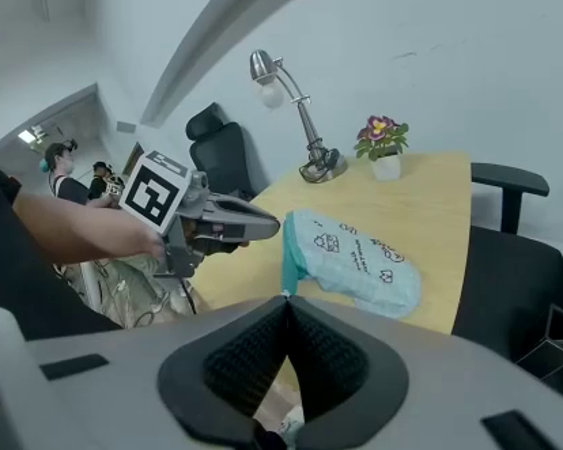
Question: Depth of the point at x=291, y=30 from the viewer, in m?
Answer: 0.573

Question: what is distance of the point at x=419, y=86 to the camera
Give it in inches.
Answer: 19.1

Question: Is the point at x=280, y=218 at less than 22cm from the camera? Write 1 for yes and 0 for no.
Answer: 0

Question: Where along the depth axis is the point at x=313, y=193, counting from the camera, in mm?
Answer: 567

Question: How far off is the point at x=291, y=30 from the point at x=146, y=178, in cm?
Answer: 80.5

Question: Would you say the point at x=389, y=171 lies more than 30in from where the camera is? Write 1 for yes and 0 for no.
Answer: 0

